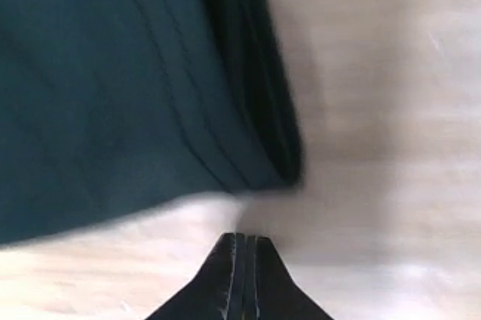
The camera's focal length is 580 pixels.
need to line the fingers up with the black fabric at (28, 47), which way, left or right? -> left
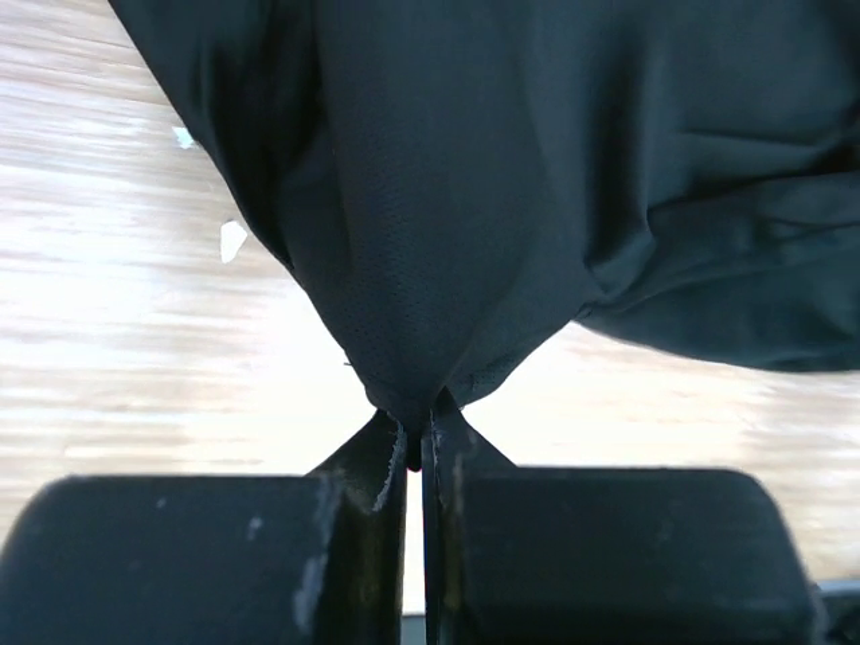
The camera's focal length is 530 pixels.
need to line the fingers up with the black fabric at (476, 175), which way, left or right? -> right
